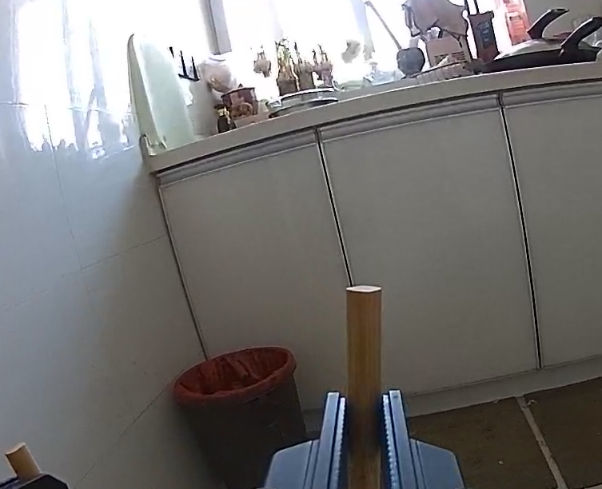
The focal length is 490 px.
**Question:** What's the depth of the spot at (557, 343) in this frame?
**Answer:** 103.2 centimetres, roughly.

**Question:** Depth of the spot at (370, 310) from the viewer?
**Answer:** Approximately 11.4 centimetres.

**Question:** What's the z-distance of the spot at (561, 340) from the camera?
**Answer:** Approximately 102.7 centimetres.

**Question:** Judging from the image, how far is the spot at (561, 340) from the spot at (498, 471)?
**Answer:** I get 36.5 centimetres.

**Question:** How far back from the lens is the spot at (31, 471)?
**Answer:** It's roughly 12.2 centimetres from the lens.

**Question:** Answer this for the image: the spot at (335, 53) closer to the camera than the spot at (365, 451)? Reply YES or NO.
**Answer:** NO

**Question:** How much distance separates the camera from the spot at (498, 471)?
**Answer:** Its depth is about 85.2 centimetres.

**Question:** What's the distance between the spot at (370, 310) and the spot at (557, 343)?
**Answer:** Somewhere around 110.8 centimetres.

